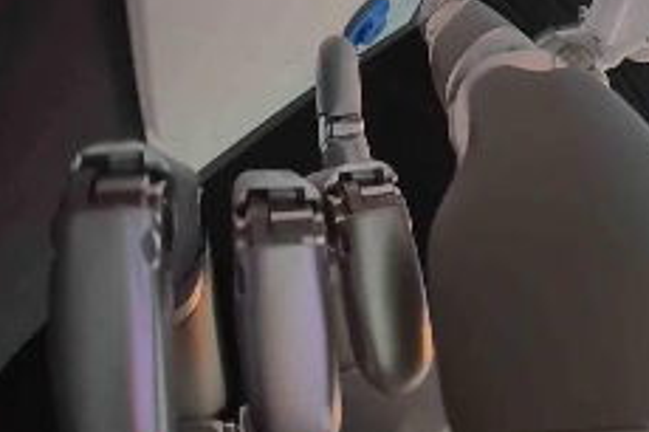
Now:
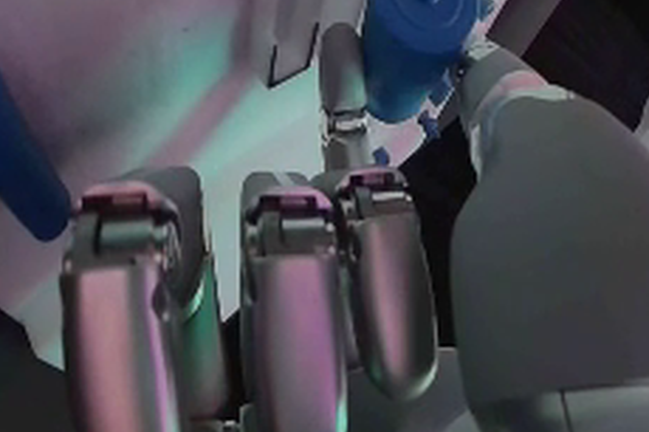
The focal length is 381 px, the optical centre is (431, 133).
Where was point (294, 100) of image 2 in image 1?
out of view
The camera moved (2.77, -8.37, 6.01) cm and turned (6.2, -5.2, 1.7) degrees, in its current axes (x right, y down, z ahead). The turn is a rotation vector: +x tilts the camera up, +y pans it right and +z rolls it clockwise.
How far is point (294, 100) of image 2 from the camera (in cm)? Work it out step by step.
In image 1: out of view, so can't triangulate
Depth ≈ 16.0 cm
